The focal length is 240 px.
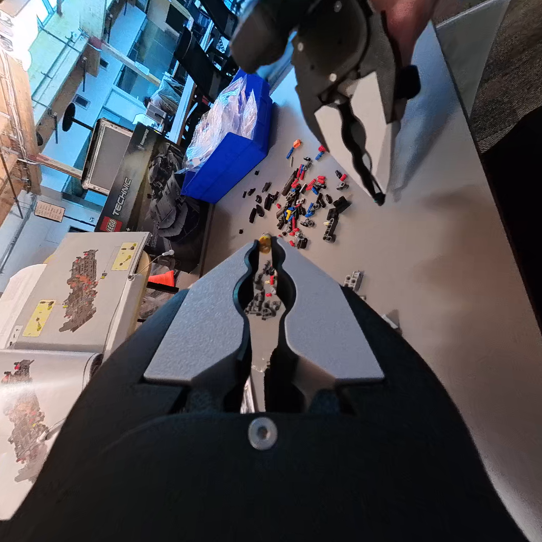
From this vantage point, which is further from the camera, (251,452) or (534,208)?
(534,208)

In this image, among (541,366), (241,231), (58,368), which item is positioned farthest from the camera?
(241,231)

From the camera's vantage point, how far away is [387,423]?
0.183ft

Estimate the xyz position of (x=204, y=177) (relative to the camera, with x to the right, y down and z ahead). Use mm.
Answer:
(-172, -242, 606)

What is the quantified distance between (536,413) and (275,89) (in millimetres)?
742

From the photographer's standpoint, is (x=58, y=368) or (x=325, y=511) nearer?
(x=325, y=511)

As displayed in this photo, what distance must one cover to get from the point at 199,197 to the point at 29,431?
0.584 metres

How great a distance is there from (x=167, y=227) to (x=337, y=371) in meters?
0.685

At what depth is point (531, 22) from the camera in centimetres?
89.0

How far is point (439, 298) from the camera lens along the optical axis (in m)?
0.206

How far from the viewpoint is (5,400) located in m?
0.353

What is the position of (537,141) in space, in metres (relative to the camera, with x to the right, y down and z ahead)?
(0.283, -0.139, 0.261)

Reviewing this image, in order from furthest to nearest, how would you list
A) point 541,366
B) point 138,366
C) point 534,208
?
point 534,208
point 541,366
point 138,366

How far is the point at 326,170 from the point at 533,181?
224 millimetres

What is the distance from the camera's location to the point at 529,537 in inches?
5.56

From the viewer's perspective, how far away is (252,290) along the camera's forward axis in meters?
0.111

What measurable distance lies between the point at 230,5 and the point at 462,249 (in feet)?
20.457

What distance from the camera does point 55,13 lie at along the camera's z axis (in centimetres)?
445.5

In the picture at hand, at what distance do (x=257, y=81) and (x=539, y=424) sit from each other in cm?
69.9

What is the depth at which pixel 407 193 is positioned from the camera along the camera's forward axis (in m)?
0.255

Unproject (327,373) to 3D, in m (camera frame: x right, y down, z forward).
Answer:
(0.015, 0.027, 0.065)

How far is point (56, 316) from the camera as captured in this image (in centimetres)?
41.6

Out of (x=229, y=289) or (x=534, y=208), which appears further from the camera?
(x=534, y=208)
